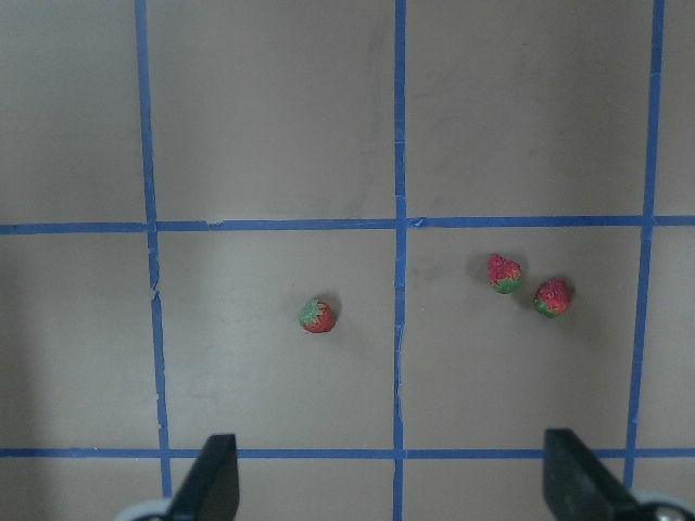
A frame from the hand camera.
Before I do anything, I need to know how wide the red strawberry at (317,319) is. In cm, please.
3.3 cm
Compute the depth of the red strawberry at (317,319) in camera coordinates. In cm, please.
47.0 cm
